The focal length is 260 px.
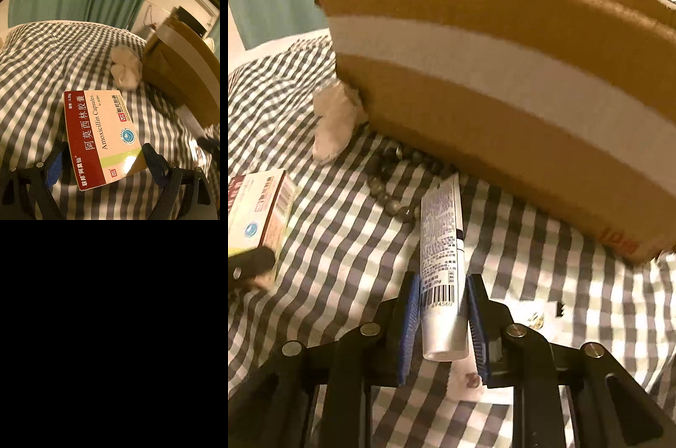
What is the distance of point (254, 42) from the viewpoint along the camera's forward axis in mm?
569

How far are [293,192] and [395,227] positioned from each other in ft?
0.350

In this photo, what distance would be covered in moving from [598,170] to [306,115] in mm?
319

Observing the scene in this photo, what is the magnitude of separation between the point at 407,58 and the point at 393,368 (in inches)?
5.47

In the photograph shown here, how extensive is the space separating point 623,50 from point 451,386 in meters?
0.178

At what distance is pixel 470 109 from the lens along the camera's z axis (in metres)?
0.124

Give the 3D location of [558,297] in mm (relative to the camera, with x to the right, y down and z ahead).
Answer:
(67, 47, 150)

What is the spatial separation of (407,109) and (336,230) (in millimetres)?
105

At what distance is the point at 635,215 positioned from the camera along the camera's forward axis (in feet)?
0.370

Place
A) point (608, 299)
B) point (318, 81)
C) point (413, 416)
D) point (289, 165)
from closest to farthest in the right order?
point (413, 416), point (608, 299), point (289, 165), point (318, 81)

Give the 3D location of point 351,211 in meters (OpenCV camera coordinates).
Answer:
(-0.080, -0.010, 0.195)

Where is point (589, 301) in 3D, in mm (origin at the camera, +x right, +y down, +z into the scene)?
(89, 50, 146)

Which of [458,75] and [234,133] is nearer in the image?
[458,75]

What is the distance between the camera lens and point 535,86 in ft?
0.306

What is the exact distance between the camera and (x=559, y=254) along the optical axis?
166mm

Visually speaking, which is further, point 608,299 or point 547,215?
point 547,215

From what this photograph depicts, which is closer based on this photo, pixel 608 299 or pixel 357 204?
pixel 608 299

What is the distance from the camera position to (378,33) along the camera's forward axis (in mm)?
110

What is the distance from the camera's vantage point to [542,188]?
0.465ft

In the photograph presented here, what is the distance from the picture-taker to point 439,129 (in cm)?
15.1

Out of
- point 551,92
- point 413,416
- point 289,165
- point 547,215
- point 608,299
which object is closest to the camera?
point 551,92

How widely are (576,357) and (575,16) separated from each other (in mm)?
115

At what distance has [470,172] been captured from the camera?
0.192 meters
